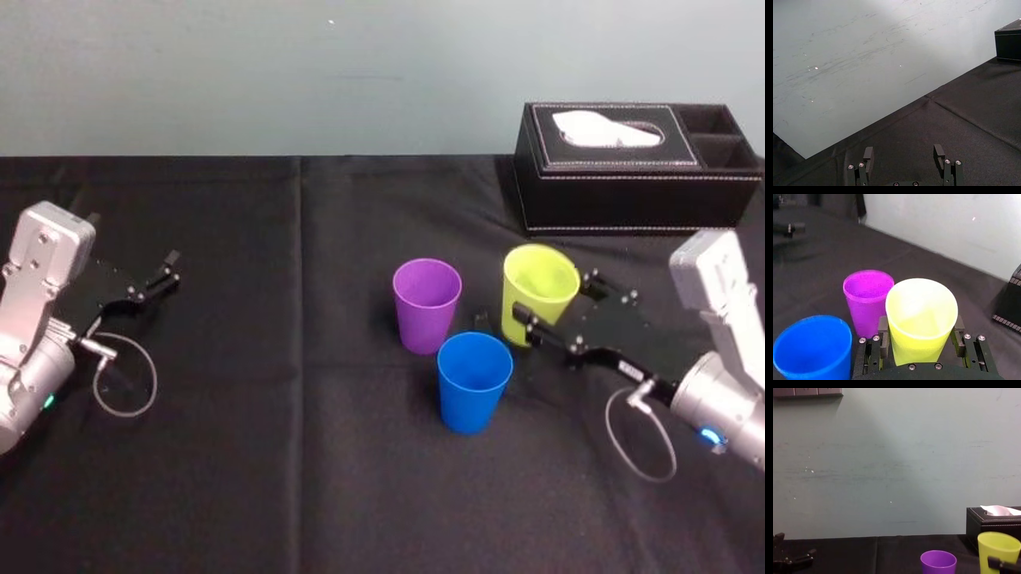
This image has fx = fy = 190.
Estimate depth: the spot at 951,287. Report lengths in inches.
roughly 15.4 inches

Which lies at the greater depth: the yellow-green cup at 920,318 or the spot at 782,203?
the spot at 782,203

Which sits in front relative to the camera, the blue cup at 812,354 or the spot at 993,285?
the blue cup at 812,354

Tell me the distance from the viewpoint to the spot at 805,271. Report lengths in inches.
roughly 16.3 inches

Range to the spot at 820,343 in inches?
roughly 8.4 inches

